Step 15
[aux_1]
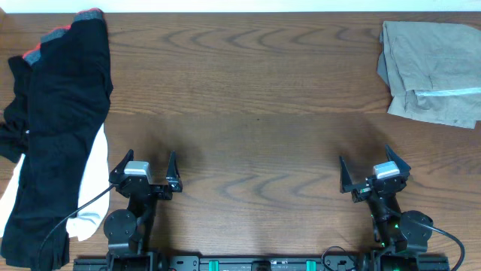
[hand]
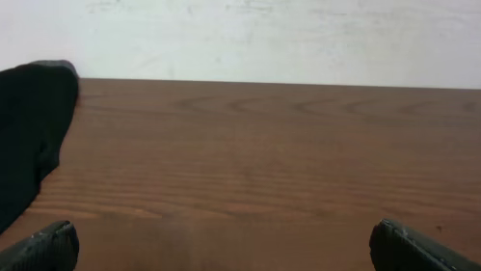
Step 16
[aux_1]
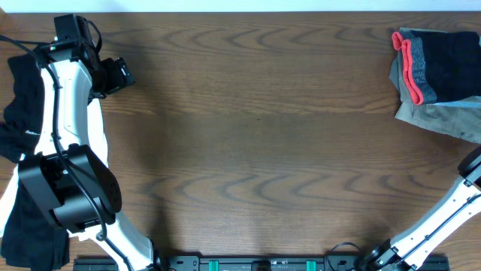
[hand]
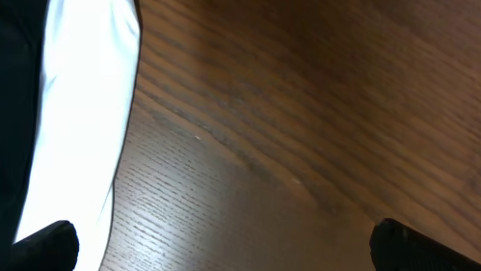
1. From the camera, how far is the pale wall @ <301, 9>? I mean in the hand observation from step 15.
Close to 57 cm.
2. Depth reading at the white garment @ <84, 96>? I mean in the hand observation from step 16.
Roughly 21 cm from the viewpoint.
